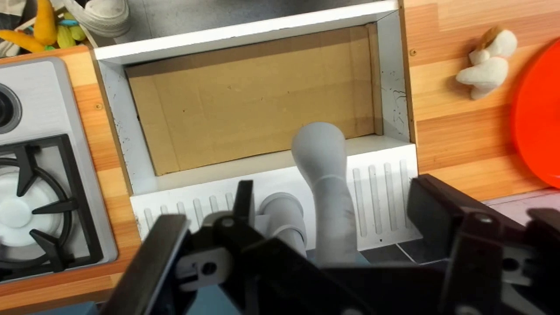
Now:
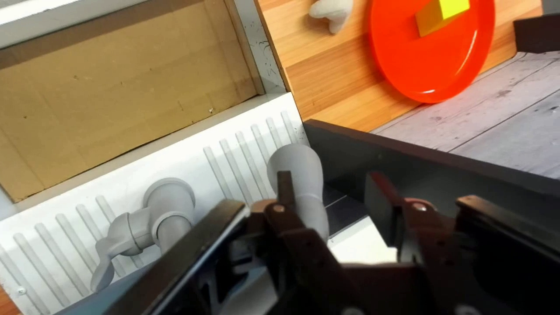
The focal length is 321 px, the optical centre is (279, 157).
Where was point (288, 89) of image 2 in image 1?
[412, 140]
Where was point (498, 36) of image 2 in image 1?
out of view
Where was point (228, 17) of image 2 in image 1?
[367, 59]
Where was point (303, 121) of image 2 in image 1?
[420, 174]
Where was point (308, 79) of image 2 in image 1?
[435, 136]
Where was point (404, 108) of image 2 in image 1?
[529, 186]
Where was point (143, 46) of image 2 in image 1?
[288, 72]
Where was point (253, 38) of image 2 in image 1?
[387, 84]
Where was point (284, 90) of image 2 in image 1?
[407, 140]
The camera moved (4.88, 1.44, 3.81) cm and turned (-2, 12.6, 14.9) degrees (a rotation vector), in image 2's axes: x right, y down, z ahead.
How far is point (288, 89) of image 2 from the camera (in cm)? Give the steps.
Same point in image 1: (412, 140)
Lens distortion: small
With the camera's turn undone = (412, 140) rotated by (2, -12.6, -14.9) degrees = (327, 107)
Shift in x = 327 - 288 = 39 px
Pixels from centre = 327 - 279 = 48 px
Depth = (focal length * move right - pixels from centre * move ahead) / shift = (321 * 4.88 - 48 * 3.81) / 39 = (1566.48 - 182.88) / 39 = 1383.6 / 39 = 35.5 cm
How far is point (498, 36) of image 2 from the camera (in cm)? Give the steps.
Same point in image 1: out of view, so can't triangulate
Depth by eye ~ 42.7 cm
